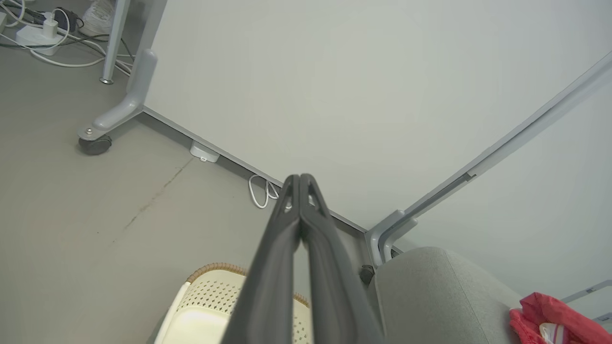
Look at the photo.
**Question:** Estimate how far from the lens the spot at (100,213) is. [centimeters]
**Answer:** 49.8

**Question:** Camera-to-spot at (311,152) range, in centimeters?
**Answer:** 76.1

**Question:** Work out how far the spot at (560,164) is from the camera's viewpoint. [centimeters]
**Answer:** 74.8

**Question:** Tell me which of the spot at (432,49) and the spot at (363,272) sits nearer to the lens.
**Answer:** spot at (432,49)

